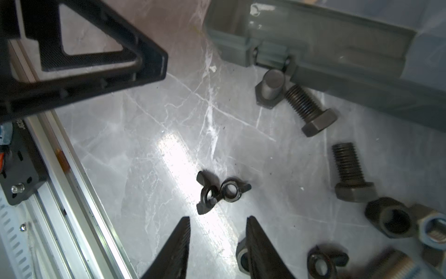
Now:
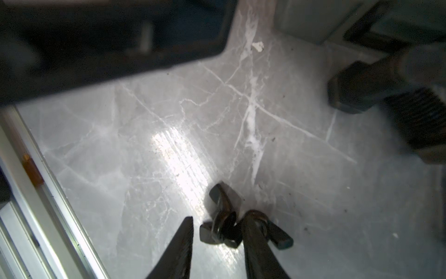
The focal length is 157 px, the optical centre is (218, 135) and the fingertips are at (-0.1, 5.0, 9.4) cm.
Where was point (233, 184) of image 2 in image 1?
[199, 160]
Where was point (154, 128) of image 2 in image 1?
[148, 123]
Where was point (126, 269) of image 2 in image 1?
[127, 225]
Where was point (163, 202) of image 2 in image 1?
[153, 175]
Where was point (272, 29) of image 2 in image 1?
[220, 58]
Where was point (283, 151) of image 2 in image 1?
[230, 135]
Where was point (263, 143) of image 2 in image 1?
[217, 130]
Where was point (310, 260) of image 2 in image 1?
[250, 209]
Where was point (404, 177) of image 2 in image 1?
[304, 149]
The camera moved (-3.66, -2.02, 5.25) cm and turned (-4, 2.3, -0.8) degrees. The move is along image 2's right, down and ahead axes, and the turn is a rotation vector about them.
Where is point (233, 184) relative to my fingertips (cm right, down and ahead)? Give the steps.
Match in image 1: (199, 160)
Lens distortion: small
Corrected for the turn = (199, 160) rotated by (4, -2.3, 0.8) degrees = (192, 149)
Shift in x = 192 - 233 = -41 px
Pixels from centre = 192 - 218 = -26 px
Depth = (focal length * move right - pixels from centre * move ahead) / shift = (157 * (-3.66) - (-26) * 5.25) / (-41) = (-574.62 - (-136.5)) / (-41) = -438.12 / (-41) = 10.7 cm
Right of the camera = (x - centre x) * depth / focal length = (233 - 218) * 10.7 / 157 = 1.0 cm
Down from the camera = (y - centre y) * depth / focal length = (184 - 135) * 10.7 / 157 = 3.3 cm
Offset = (right, down, depth) - fingertips = (1.0, 3.3, 10.7) - (-0.1, 5.0, 9.4) = (1.1, -1.7, 1.3) cm
If I closed now, would that point be between the fingertips? no
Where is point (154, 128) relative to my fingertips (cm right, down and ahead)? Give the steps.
Match in image 1: (148, 123)
Lens distortion: small
Corrected for the turn = (148, 123) rotated by (4, -2.3, 0.8) degrees = (140, 111)
Shift in y = 111 - 128 = -17 px
Pixels from centre = 111 - 135 = -24 px
Depth = (focal length * move down - pixels from centre * move ahead) / shift = (157 * (-2.02) - (-24) * 5.25) / (-17) = (-317.14 - (-126)) / (-17) = -191.14 / (-17) = 11.2 cm
Right of the camera = (x - centre x) * depth / focal length = (154 - 218) * 11.2 / 157 = -4.6 cm
Down from the camera = (y - centre y) * depth / focal length = (128 - 135) * 11.2 / 157 = -0.5 cm
Offset = (right, down, depth) - fingertips = (-4.6, -0.5, 11.2) - (-0.1, 5.0, 9.4) = (-4.5, -5.5, 1.8) cm
If I closed now, would that point be between the fingertips? no
